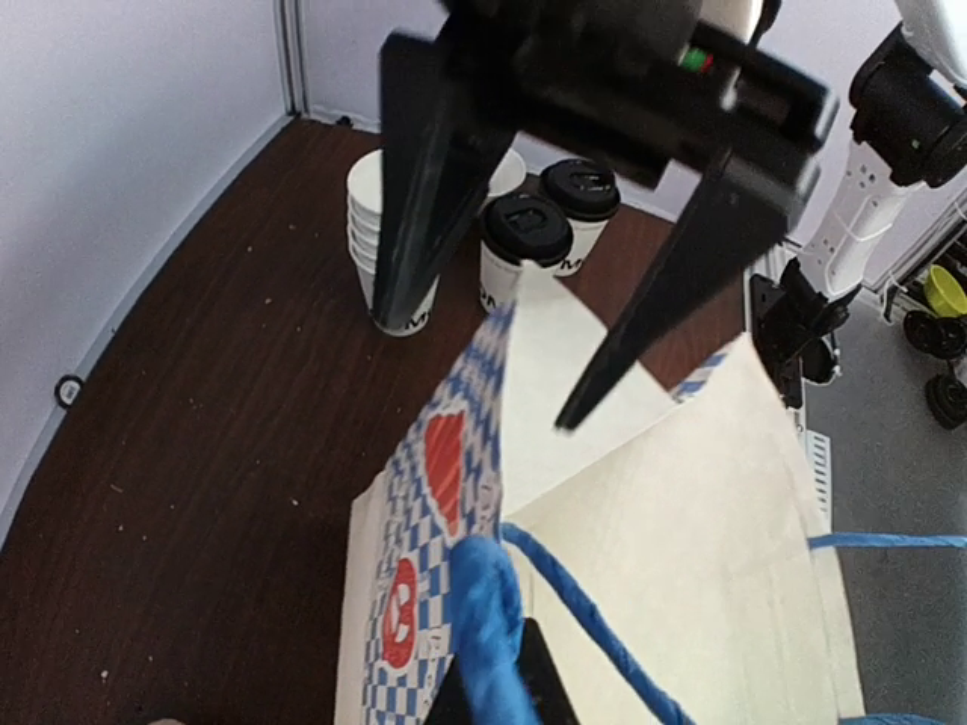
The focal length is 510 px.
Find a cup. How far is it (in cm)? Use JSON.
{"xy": [525, 230], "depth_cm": 44.1}
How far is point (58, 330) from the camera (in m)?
0.40
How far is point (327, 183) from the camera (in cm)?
60.7
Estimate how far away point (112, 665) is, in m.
0.31
